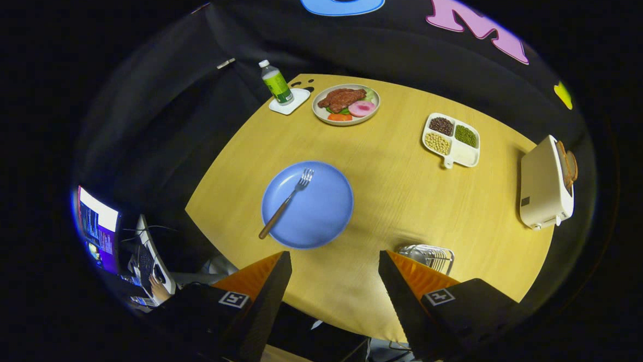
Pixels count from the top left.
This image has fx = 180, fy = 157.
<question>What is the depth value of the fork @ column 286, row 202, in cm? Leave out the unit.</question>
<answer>37.2</answer>
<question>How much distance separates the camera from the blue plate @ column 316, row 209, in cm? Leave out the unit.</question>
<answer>36.0</answer>
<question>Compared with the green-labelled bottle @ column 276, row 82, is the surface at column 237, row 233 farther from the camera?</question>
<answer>no</answer>
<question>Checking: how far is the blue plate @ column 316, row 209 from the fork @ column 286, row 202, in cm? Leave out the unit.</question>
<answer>6.7</answer>
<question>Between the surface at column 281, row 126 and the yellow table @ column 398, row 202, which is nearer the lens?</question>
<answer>yellow table @ column 398, row 202</answer>
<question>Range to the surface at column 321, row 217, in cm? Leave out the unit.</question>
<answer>34.9</answer>
